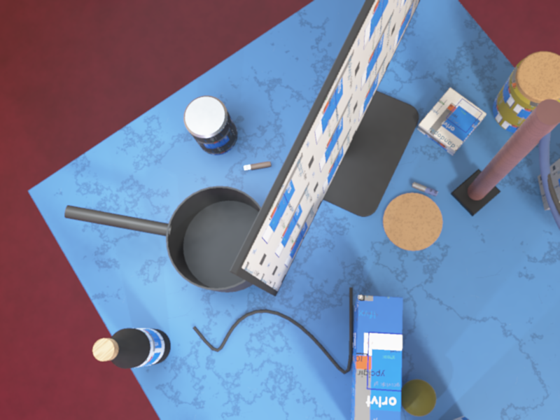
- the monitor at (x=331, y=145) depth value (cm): 83
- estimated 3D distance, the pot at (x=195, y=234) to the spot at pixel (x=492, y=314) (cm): 52
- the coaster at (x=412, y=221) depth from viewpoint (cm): 107
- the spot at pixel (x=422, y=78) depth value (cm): 112
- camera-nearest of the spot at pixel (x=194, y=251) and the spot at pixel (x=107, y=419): spot at pixel (x=194, y=251)
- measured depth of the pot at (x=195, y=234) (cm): 110
